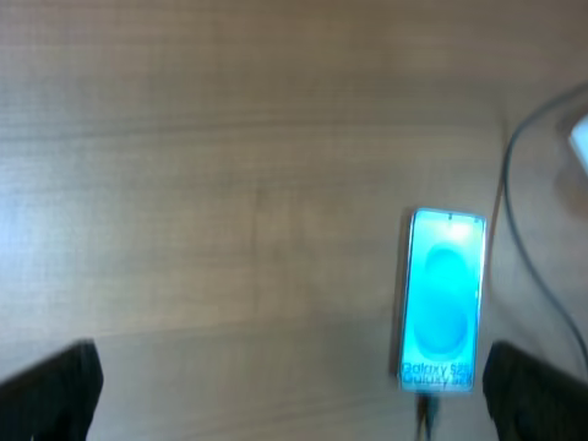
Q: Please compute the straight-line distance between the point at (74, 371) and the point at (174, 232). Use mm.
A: 214 mm
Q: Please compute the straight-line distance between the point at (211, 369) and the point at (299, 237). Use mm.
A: 119 mm
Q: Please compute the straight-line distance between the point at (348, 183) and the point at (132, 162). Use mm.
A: 166 mm
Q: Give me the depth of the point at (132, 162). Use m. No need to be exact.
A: 0.29 m
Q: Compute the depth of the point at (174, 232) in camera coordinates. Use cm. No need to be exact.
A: 29 cm
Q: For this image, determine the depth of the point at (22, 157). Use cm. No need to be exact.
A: 27 cm
